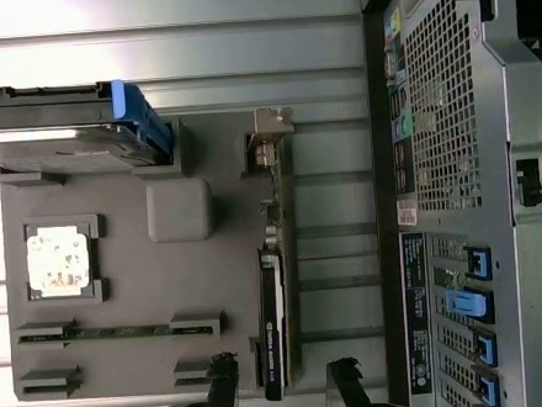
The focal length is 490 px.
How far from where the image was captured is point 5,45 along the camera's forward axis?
364 millimetres

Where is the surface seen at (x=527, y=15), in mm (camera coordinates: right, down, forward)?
(185, -135, 361)

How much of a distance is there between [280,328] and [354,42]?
0.724 feet

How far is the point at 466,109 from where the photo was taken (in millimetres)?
241

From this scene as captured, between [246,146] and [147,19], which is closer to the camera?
[246,146]

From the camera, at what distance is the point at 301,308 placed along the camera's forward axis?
0.37m

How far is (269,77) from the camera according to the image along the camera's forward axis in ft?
1.22

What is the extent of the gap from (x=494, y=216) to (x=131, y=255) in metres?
0.25

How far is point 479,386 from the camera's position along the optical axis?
23.7 cm

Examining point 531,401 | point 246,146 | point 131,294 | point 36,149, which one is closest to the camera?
point 531,401

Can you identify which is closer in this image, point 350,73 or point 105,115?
point 105,115

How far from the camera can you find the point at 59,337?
328mm

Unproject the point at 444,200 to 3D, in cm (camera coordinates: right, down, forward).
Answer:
(9.6, -0.1, 27.3)

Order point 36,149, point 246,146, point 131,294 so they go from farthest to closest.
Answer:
point 131,294 → point 246,146 → point 36,149

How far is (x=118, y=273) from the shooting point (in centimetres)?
35.5

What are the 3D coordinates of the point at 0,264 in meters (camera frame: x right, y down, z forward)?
(-0.204, 0.046, 0.356)

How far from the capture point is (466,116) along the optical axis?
24.2 centimetres

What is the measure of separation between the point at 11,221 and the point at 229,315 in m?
0.18

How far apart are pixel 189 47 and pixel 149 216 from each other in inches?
7.55

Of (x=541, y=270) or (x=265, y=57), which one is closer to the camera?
(x=541, y=270)

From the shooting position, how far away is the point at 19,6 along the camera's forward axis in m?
0.36

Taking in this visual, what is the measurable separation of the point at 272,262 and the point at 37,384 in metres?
0.19

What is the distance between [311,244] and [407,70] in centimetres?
13.9
